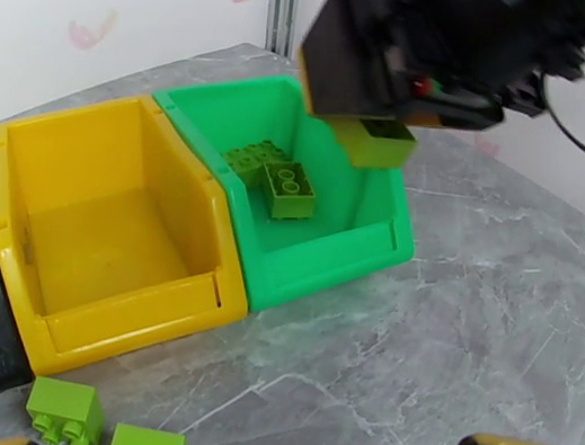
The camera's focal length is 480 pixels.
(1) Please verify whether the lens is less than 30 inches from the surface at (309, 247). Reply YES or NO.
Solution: YES
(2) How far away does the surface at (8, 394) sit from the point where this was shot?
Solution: 8.4 inches
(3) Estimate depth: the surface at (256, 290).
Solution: 9.8 inches
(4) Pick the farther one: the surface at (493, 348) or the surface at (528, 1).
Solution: The surface at (493, 348)
